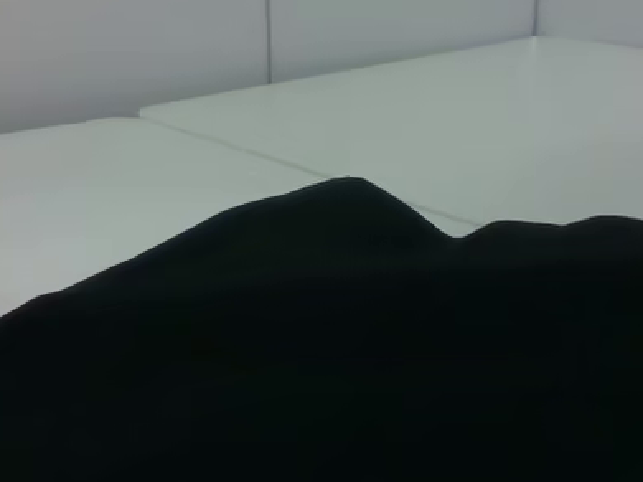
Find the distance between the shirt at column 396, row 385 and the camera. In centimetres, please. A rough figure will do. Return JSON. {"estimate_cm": 38}
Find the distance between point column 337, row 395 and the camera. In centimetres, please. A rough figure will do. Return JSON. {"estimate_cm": 37}
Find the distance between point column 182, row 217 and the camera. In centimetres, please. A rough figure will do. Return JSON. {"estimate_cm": 61}
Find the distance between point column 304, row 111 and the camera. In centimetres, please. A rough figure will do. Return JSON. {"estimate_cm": 88}
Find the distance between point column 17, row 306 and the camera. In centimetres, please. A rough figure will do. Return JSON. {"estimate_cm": 49}
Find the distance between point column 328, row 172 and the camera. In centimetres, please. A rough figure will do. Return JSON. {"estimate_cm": 70}
